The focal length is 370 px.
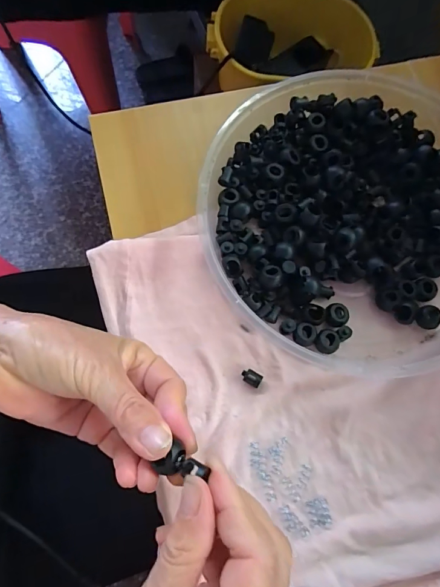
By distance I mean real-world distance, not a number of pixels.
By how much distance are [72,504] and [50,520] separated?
0.069 ft

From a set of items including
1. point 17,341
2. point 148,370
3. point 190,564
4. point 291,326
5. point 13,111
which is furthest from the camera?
point 13,111

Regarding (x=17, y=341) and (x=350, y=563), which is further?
(x=350, y=563)

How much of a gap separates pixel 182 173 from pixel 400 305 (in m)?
0.246

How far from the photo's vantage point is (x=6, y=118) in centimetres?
94.0

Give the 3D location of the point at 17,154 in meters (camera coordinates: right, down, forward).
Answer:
(-0.475, -0.324, 0.893)

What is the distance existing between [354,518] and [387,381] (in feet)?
0.312

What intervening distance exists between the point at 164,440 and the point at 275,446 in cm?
10.9

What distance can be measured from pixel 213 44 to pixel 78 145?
0.504 meters

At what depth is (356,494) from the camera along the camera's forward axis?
0.789 ft

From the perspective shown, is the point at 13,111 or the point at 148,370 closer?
the point at 148,370

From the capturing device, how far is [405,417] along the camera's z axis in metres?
0.254

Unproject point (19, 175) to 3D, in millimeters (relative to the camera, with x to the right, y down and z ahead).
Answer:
(-470, -272, 885)

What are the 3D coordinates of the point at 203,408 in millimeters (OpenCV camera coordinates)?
(-11, 82, 254)

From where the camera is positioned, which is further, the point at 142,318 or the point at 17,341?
the point at 142,318

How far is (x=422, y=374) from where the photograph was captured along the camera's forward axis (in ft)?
0.858

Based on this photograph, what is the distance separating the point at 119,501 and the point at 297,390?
221 millimetres

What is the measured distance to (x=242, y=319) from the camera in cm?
27.4

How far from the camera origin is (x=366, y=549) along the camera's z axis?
231 millimetres

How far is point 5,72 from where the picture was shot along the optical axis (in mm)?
996

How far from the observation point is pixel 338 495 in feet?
0.788

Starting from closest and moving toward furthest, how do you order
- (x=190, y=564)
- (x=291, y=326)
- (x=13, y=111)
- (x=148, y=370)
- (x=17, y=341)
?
(x=190, y=564) → (x=17, y=341) → (x=148, y=370) → (x=291, y=326) → (x=13, y=111)

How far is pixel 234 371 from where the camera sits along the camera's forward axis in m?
0.263
